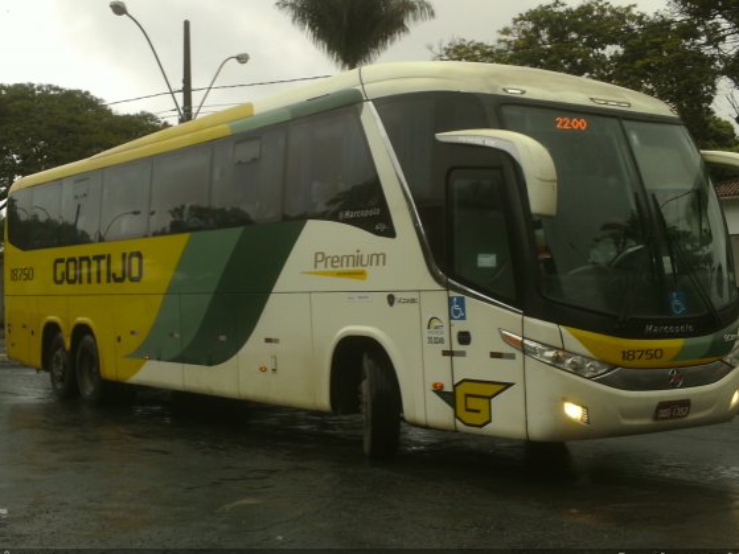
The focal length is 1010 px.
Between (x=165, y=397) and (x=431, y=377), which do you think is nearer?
(x=431, y=377)

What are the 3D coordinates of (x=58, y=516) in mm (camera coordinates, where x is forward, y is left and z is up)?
(6847, 2087, -1608)

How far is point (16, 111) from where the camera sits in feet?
127

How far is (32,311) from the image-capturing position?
15.6m

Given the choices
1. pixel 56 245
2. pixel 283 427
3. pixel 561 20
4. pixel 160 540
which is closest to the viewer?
pixel 160 540

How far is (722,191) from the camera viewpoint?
120 feet

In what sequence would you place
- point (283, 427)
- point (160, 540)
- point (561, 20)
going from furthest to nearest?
point (561, 20) > point (283, 427) > point (160, 540)

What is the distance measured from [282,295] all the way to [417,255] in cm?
212

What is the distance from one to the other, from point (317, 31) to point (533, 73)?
2406 cm

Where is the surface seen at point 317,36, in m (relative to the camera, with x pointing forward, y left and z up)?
(31.39, 1.60, 7.48)

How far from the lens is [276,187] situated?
9.90 meters

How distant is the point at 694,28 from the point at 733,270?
16.6 meters

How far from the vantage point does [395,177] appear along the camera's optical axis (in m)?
8.29

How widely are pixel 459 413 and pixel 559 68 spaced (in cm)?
2025

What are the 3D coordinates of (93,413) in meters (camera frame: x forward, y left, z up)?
(12.92, 3.51, -1.73)

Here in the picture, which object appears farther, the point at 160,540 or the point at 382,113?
the point at 382,113

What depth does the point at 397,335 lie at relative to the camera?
8.29 m

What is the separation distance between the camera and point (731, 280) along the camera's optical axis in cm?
805

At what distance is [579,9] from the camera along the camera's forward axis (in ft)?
94.8

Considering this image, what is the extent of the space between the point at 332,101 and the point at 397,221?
1559 millimetres

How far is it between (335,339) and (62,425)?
14.1ft

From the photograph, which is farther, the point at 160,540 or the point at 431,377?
the point at 431,377

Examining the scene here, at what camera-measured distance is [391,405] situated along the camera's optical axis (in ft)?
27.9
